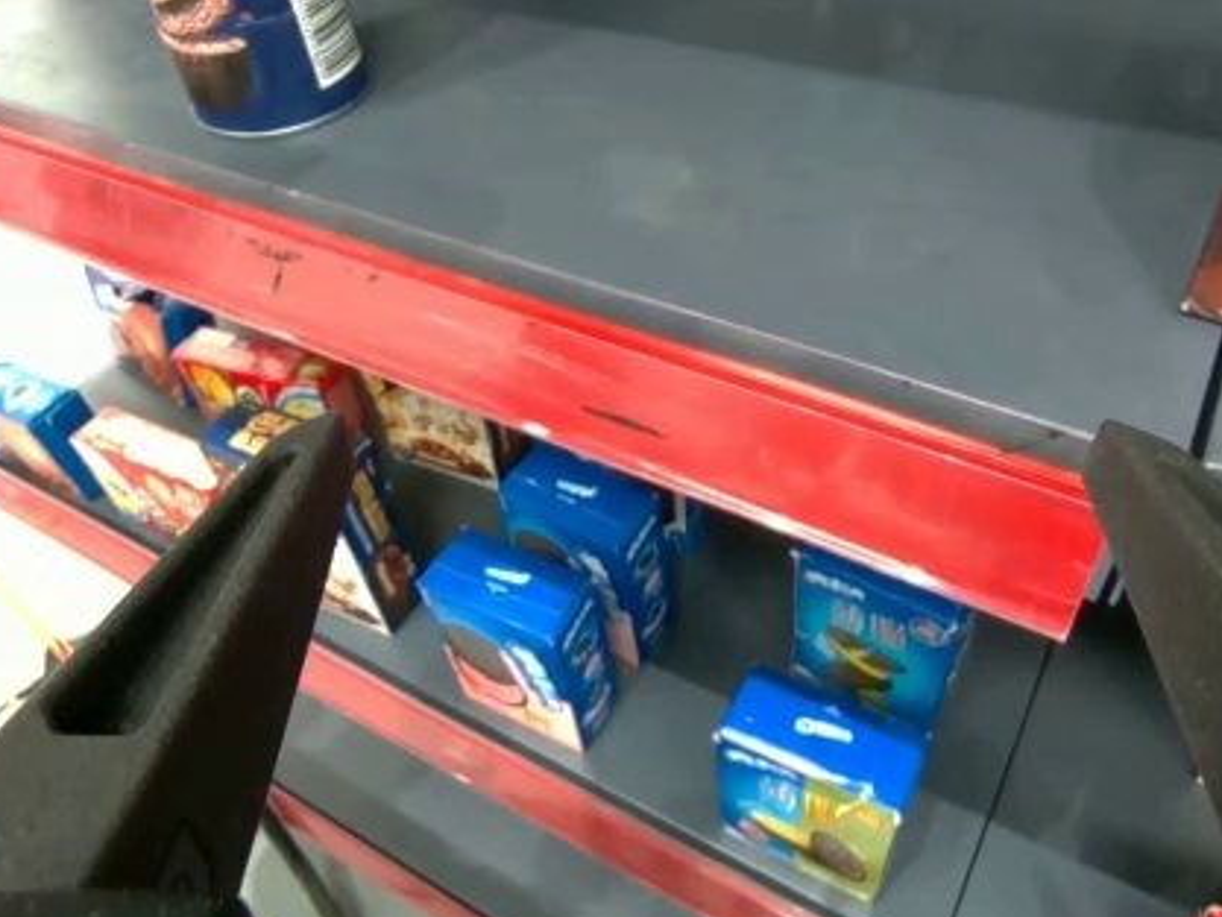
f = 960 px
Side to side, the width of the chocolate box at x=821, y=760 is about 10 cm.
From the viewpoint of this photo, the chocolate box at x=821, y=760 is 49 cm away.
